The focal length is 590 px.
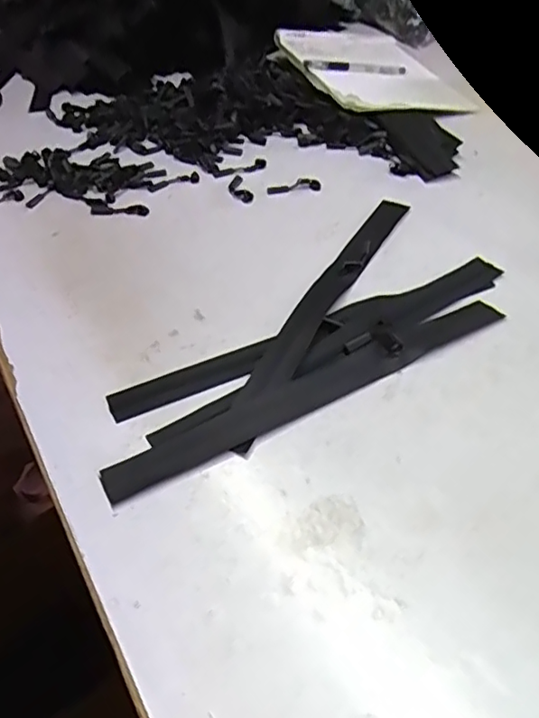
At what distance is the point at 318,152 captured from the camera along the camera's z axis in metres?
0.726

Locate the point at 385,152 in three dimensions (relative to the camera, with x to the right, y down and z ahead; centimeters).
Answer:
(13.5, -24.1, 71.4)

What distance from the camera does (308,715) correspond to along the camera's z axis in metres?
0.307

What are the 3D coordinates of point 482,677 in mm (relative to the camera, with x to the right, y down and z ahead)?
(114, 172, 321)

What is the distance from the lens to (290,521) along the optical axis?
38.7cm

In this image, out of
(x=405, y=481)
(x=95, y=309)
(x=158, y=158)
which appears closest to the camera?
(x=405, y=481)

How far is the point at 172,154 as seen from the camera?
712 mm

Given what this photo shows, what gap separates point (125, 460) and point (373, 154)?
1.599 feet

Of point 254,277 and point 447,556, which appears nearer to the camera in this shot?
point 447,556

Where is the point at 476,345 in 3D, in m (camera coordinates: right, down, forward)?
(0.168, -0.010, 0.496)

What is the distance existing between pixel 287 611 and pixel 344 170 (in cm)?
51.1

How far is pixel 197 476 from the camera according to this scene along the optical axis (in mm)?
410

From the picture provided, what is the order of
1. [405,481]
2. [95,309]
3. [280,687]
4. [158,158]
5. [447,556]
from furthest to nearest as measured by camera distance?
[158,158]
[95,309]
[405,481]
[447,556]
[280,687]

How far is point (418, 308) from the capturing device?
1.718 ft

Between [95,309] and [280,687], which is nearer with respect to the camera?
[280,687]

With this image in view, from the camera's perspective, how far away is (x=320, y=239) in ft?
1.965

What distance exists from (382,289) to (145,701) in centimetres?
37.5

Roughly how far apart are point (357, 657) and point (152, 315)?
0.323 meters

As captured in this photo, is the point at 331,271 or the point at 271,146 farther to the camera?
the point at 271,146

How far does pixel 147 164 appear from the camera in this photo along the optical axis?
70.8 cm

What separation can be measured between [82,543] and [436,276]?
379mm

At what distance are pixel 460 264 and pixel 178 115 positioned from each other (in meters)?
0.413

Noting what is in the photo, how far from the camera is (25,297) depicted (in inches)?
21.61
